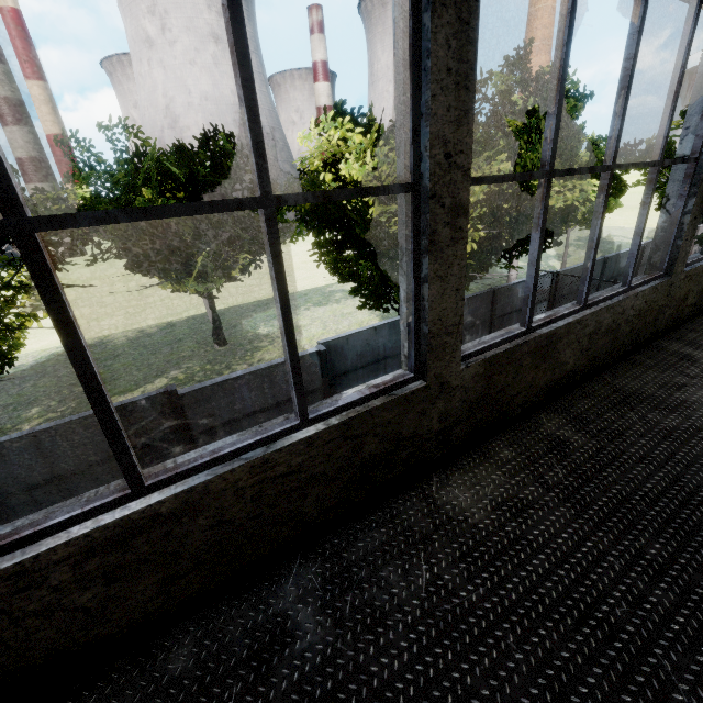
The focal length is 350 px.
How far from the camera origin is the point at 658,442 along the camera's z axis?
3.12 meters

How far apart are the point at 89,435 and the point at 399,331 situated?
6.52 metres

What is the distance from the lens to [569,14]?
227 centimetres

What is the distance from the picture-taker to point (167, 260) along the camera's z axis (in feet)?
45.4

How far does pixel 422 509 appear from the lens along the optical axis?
8.81 ft

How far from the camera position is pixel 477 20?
6.09 feet

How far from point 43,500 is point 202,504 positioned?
19.5 feet

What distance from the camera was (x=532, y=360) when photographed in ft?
10.7

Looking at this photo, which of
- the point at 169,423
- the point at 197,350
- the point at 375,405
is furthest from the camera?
the point at 197,350

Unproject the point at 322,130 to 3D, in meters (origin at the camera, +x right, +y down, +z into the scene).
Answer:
(-0.74, -5.63, 8.95)

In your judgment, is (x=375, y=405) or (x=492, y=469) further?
(x=492, y=469)

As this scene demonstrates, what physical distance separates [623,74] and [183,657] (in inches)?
200

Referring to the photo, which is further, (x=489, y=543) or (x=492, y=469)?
(x=492, y=469)

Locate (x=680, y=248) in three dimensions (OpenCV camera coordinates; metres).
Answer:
(4.00, -1.25, 4.28)

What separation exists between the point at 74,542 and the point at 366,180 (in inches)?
326

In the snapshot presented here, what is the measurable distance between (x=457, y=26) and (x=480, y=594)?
3.15m

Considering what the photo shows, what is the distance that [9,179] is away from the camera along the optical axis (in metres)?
1.20

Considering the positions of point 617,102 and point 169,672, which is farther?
point 617,102

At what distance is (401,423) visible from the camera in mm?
2572

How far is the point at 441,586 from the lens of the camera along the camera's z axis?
85.2 inches

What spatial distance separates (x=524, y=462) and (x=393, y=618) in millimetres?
1701

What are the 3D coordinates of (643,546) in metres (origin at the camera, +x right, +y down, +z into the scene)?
(1.90, 1.27, 2.29)

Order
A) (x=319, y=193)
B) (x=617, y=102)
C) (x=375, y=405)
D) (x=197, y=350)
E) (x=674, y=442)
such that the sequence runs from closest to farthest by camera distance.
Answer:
(x=319, y=193)
(x=375, y=405)
(x=617, y=102)
(x=674, y=442)
(x=197, y=350)
